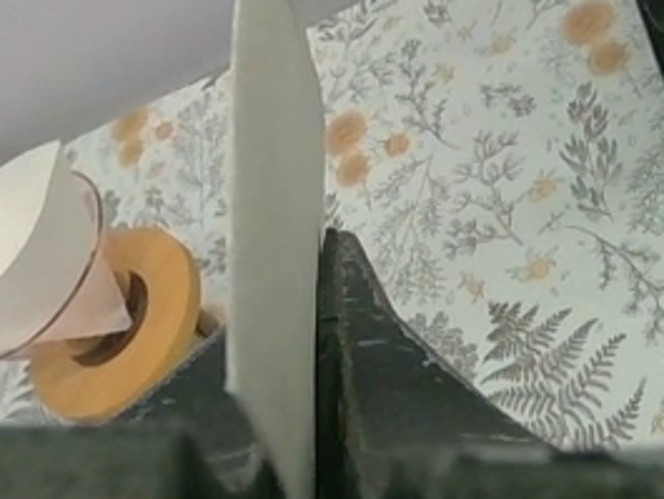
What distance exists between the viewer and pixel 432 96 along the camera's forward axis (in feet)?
2.40

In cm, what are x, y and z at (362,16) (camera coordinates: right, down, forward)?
(2.6, -20.0, 82.6)

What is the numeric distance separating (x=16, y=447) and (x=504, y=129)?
665 millimetres

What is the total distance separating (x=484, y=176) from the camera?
669 millimetres

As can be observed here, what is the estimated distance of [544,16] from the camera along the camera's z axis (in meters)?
0.71

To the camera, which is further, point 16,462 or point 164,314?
point 164,314

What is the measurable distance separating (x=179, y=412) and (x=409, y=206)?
2.026ft

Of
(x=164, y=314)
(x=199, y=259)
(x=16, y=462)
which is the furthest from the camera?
(x=199, y=259)

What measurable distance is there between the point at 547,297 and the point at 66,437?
1.904ft

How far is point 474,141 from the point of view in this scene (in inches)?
27.15

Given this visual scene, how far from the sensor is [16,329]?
503 millimetres

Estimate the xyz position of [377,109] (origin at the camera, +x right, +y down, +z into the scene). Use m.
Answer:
(0.035, -0.110, 0.760)

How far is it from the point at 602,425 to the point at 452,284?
0.14 metres

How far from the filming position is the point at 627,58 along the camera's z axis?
2.136 feet

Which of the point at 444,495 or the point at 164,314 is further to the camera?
the point at 164,314

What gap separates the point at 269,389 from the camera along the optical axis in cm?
8.9

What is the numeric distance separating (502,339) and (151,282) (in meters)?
0.21

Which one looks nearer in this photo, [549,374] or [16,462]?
[16,462]

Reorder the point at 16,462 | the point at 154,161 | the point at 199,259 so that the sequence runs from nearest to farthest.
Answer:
the point at 16,462 → the point at 199,259 → the point at 154,161

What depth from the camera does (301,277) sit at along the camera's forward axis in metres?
0.11

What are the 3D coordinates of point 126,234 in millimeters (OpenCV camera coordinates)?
(-126, -10, 606)

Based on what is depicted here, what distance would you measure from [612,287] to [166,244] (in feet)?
0.86

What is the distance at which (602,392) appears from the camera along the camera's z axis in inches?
21.68
